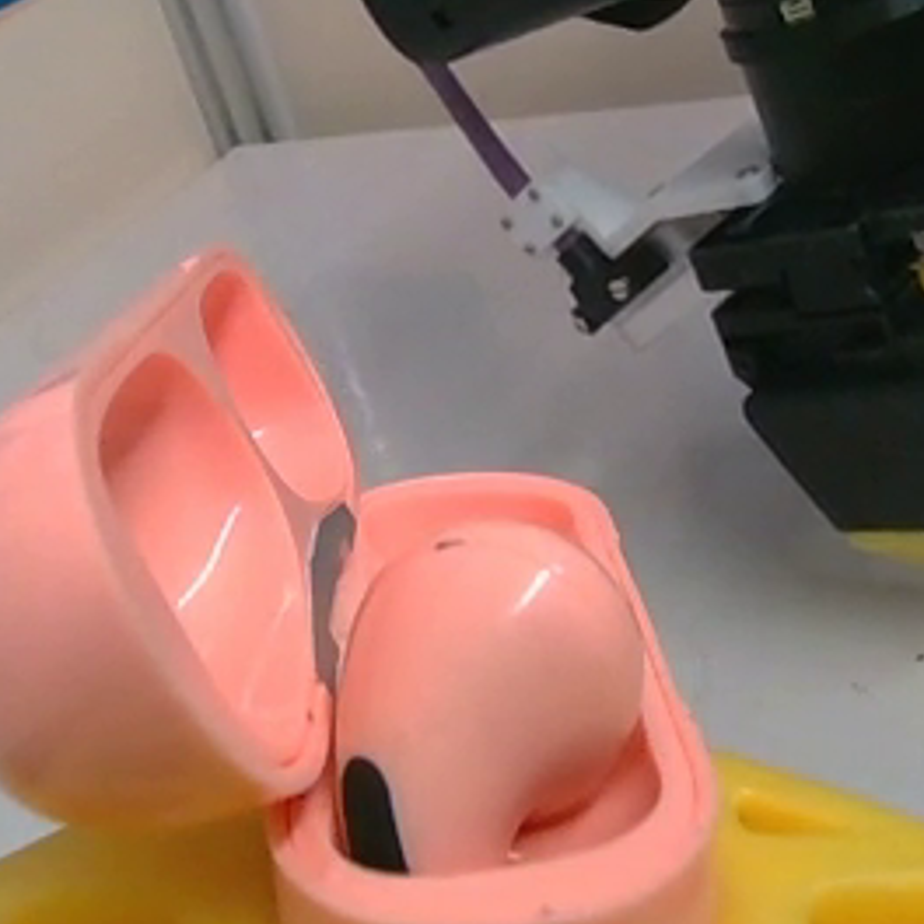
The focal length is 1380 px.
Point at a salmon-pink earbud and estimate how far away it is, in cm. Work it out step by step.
Pixel: (491, 670)
Opposite edges: (337, 698), (642, 698)
Apparent span = 642 − 337 = 305 px
Real span ≈ 1.7 cm
Depth = focal length × real span ÷ apparent span = 1380 × 1.7 ÷ 305 = 7.7 cm
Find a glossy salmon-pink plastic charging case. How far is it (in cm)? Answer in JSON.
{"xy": [110, 579], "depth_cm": 6.2}
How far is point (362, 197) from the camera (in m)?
0.694
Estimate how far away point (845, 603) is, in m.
0.338
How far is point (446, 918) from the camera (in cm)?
6.1
